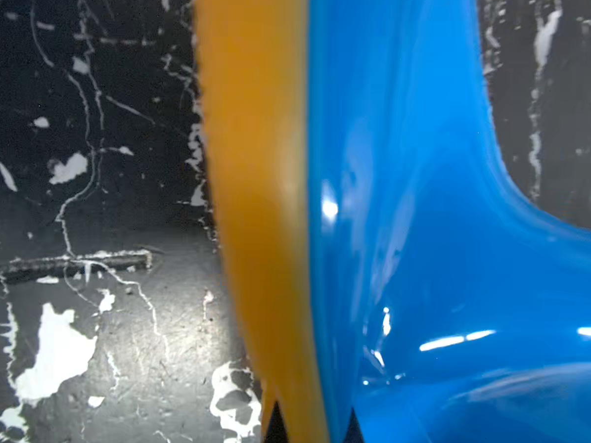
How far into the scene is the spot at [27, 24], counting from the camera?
12 centimeters

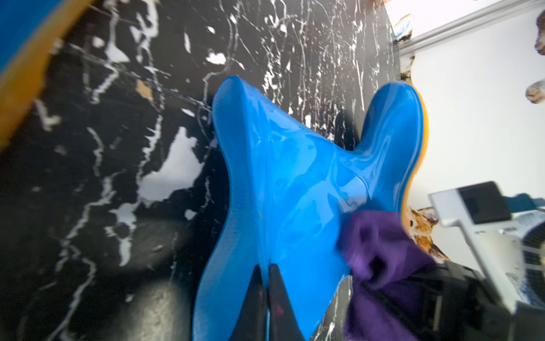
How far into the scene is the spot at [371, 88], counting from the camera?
38 centimeters

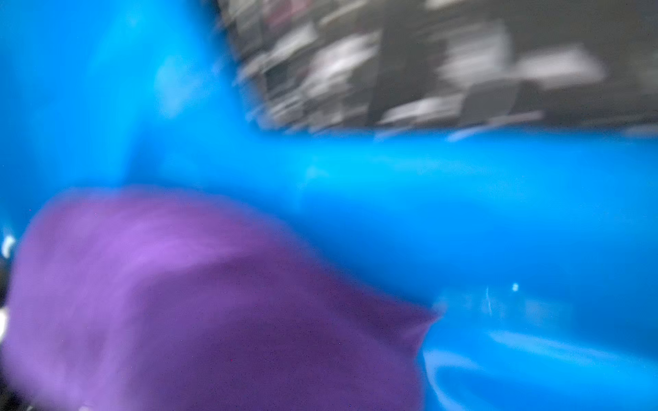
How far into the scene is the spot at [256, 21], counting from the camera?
9 centimeters

